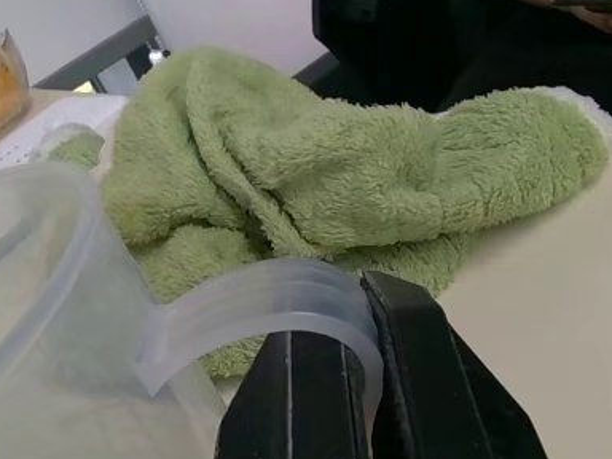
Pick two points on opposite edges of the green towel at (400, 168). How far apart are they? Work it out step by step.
True size ≈ 16.7 cm
Endpoints: (105, 177), (604, 162)
Apparent size = √((604 - 105)² + (177 - 162)²) = 499 px
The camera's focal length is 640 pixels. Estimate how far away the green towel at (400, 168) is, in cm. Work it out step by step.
Depth = focal length · true size / apparent size = 640 · 16.7 / 499 = 21.4 cm
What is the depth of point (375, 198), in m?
0.181
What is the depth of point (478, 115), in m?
0.203
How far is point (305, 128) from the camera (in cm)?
18.2
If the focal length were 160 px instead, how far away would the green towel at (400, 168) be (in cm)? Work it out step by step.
Depth = focal length · true size / apparent size = 160 · 16.7 / 499 = 5.4 cm
